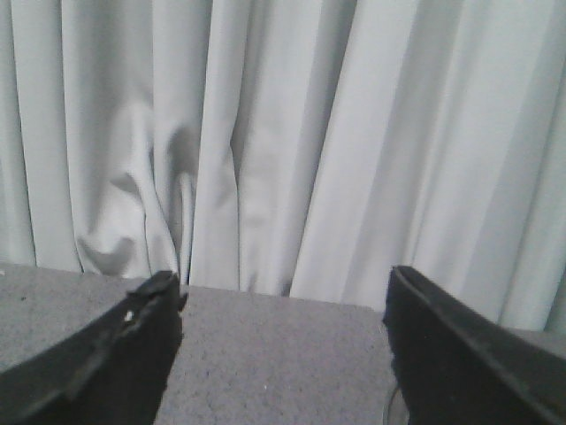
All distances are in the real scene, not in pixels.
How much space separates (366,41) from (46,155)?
0.446 metres

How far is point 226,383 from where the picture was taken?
1.577 ft

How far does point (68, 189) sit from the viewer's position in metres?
0.605

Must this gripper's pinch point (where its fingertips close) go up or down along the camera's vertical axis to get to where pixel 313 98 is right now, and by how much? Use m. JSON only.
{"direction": "up", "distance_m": 0.160}

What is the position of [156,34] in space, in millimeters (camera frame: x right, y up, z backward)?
(-161, 202, -553)

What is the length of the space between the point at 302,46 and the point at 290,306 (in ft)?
1.200

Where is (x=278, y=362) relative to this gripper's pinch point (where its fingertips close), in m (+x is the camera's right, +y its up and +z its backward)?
(-0.006, -0.169, -0.410)

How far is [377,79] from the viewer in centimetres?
56.0

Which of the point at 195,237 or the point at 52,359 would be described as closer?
the point at 52,359

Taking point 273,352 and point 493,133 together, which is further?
point 493,133

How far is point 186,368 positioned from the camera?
19.47 inches

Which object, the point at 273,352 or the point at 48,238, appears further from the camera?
the point at 48,238

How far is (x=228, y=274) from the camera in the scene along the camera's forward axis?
2.173ft

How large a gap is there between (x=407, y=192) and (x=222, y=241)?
0.909 feet

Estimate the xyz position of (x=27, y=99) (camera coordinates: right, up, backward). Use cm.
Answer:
(-32.7, 12.1, -56.2)

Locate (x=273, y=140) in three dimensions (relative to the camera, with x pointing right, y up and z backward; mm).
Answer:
(-14, 76, -614)

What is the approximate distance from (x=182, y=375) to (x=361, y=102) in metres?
0.395

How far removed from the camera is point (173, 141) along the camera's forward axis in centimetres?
60.2

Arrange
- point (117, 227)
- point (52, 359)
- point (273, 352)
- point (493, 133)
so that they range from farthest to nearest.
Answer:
point (117, 227) > point (493, 133) > point (273, 352) > point (52, 359)

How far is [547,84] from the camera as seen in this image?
1.831 feet

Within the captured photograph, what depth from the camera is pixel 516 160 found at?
1.918 feet

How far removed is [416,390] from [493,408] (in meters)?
0.035

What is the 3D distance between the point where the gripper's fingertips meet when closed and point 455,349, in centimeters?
5.0

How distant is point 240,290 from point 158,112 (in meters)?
0.287

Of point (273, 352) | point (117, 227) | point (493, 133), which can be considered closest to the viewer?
point (273, 352)

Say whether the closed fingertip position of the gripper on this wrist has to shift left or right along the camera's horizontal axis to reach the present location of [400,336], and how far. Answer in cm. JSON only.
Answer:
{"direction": "right", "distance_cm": 2.8}

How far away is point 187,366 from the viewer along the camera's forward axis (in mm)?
499
